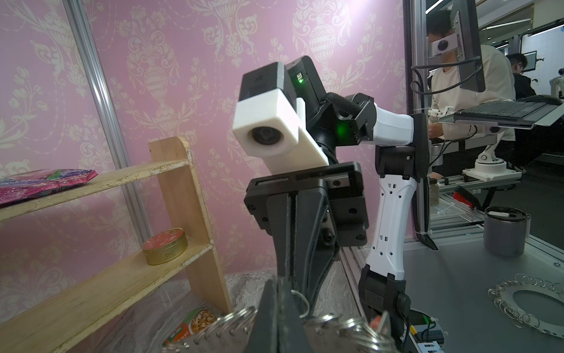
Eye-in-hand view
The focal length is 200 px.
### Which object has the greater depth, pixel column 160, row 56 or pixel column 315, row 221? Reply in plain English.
Pixel column 160, row 56 lies farther out.

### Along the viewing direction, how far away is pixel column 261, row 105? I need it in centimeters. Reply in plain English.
That's 10.9 cm.

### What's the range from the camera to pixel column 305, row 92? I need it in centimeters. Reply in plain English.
Looks like 20.7 cm.

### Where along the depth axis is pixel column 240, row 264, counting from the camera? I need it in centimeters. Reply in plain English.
About 80.9 cm from the camera.

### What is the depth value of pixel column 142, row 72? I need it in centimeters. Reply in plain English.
Maybe 66.3 cm.

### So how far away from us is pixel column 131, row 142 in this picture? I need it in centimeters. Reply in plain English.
71.8 cm or so.

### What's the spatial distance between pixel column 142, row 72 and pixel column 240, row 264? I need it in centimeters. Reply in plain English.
About 73.1 cm apart.

